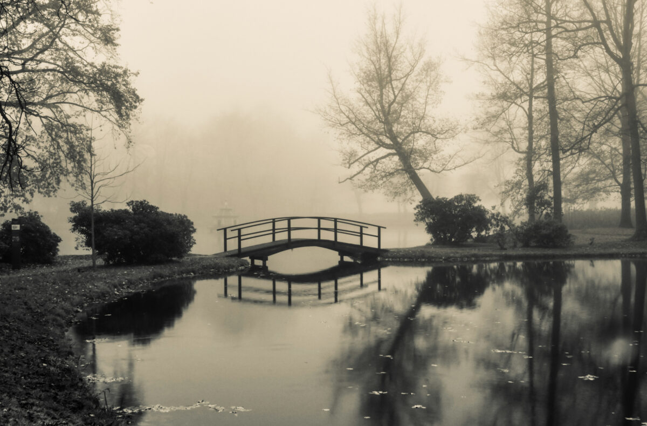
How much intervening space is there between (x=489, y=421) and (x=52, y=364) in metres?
5.80

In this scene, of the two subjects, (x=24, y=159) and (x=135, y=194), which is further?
(x=135, y=194)

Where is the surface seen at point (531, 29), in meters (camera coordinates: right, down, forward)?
(9.50, -8.36, 26.98)

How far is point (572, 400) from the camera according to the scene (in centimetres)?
677

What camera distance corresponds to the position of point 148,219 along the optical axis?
20594 millimetres

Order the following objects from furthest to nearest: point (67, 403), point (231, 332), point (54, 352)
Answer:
point (231, 332) > point (54, 352) > point (67, 403)

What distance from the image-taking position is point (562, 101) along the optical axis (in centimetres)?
2711

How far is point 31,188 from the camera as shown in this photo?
25219mm

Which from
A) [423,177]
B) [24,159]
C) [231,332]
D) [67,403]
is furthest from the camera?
[423,177]

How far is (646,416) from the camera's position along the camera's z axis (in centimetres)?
631

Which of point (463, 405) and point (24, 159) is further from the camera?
point (24, 159)

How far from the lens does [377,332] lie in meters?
10.5

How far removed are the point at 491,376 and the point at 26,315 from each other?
8490 millimetres

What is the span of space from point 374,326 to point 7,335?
245 inches

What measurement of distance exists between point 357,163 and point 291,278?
64.8ft

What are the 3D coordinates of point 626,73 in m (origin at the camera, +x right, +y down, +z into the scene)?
(13.65, -6.26, 26.56)

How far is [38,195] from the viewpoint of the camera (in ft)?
229

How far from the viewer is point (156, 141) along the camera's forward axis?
71.8 meters

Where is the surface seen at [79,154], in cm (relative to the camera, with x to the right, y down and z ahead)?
(-1058, -255, 2559)

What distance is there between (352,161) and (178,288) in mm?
18873

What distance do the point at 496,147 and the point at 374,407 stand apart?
58307 millimetres

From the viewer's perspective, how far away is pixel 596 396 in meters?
6.95
